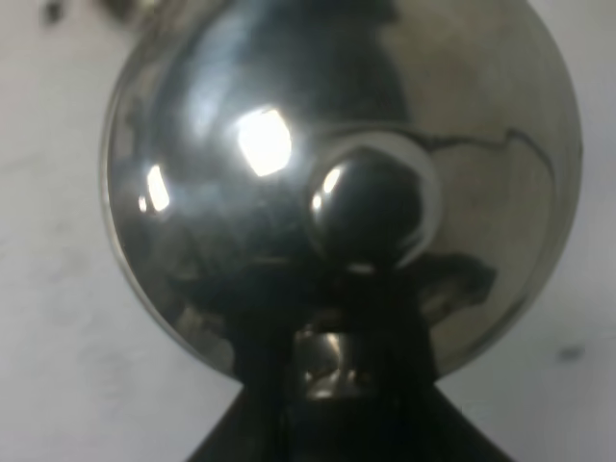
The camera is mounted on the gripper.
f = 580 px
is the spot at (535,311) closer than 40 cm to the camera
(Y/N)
Y
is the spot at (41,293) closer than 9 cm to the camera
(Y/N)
N
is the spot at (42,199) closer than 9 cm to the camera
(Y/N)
N
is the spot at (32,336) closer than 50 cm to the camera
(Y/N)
Y
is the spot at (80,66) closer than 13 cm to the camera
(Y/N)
N
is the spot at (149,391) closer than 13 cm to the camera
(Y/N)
N
